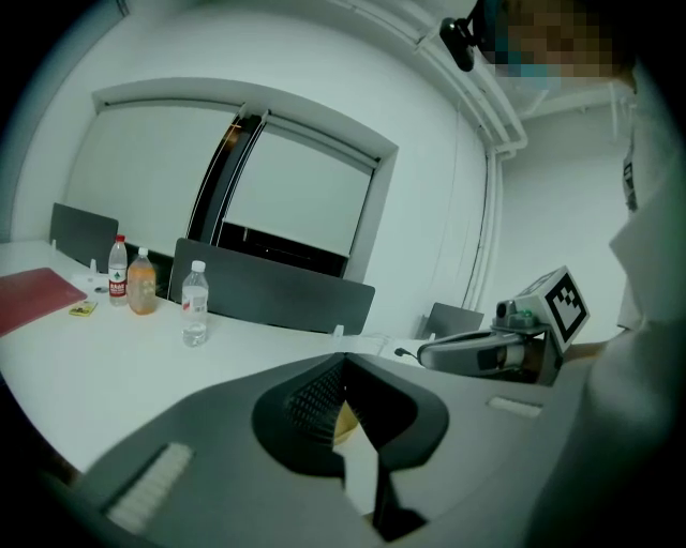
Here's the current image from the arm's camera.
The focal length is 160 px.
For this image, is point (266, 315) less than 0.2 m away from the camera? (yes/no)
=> No.
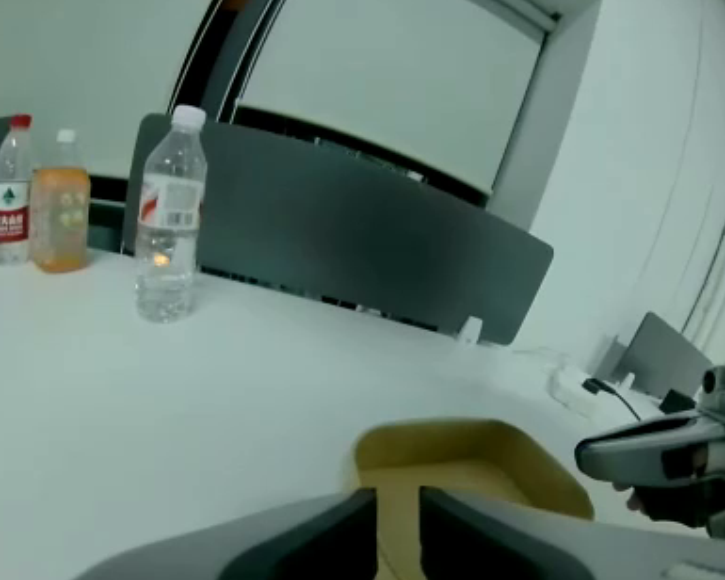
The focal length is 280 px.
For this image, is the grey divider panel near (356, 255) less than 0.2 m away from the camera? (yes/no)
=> No.
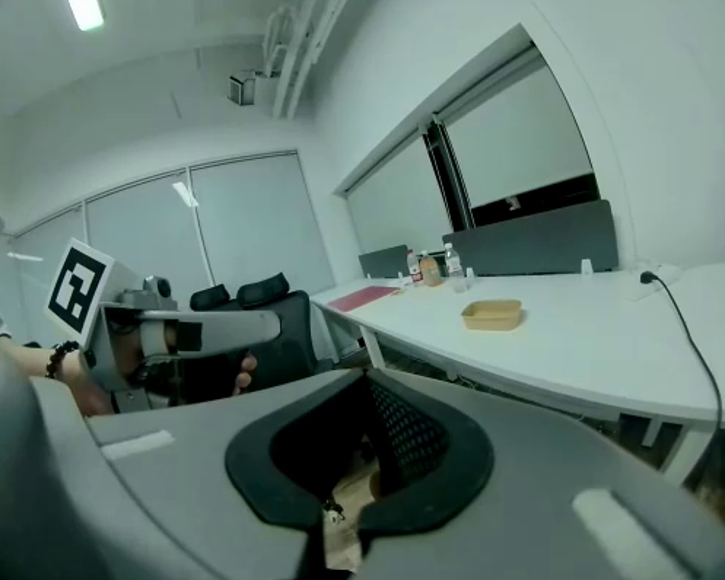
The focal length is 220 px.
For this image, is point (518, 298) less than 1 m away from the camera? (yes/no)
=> Yes.
